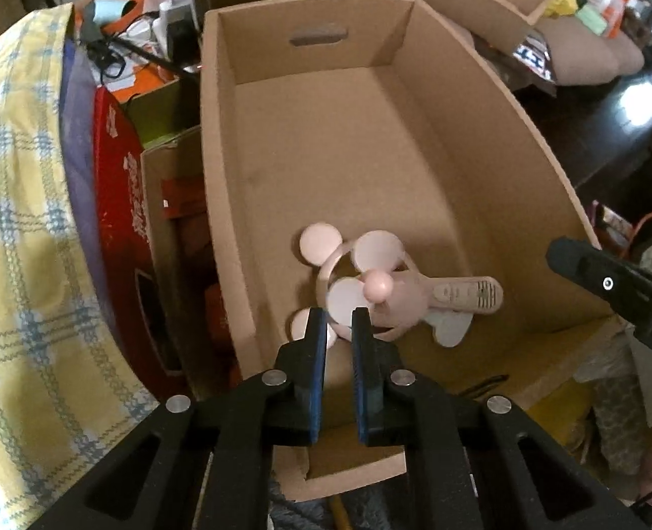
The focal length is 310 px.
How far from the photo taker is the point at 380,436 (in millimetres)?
69

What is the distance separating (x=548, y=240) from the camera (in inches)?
8.11

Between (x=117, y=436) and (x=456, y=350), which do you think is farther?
(x=456, y=350)

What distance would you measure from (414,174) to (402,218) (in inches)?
2.11

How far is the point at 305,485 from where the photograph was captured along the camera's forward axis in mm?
115

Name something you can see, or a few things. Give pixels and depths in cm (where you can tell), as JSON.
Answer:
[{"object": "big open cardboard box", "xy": [312, 4], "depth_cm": 24.0}, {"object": "pink hand-held fan", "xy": [382, 297], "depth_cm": 21.4}, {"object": "yellow checked cloth", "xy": [4, 216]}, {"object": "red carton", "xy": [120, 175], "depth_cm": 23.3}]

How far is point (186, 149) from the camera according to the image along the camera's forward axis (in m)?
0.33

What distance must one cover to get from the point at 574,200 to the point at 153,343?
333 millimetres

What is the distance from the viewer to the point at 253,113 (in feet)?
1.02

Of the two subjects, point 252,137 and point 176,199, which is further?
point 176,199

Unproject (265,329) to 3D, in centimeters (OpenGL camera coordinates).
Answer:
(-3.5, -3.7, -17.5)

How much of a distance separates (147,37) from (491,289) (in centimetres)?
61.9

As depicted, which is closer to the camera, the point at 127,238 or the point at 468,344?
the point at 127,238

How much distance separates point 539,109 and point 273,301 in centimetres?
131.4

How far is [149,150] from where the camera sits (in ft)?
1.00

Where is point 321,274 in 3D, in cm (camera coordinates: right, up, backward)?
(-0.4, -0.7, -24.2)

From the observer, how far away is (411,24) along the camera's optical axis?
27.6 cm

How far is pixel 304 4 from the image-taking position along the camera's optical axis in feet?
0.78
